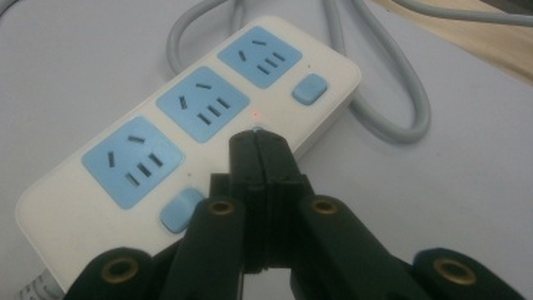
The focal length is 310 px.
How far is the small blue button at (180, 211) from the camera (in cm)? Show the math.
Physical size ≈ 1.8 cm
Edge pixels: (166, 226), (199, 193)
Apparent size = √((199 - 166)² + (226 - 193)²) = 47 px
Depth = focal length × physical size / apparent size = 310 × 1.8 / 47 = 11.9 cm
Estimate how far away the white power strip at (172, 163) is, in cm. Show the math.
Physical size ≈ 16.4 cm
Edge pixels: (43, 259), (329, 49)
Apparent size = √((329 - 43)² + (259 - 49)²) = 355 px
Depth = focal length × physical size / apparent size = 310 × 16.4 / 355 = 14.3 cm
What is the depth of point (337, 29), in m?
0.213
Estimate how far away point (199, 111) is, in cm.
14.9
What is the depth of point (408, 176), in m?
0.165
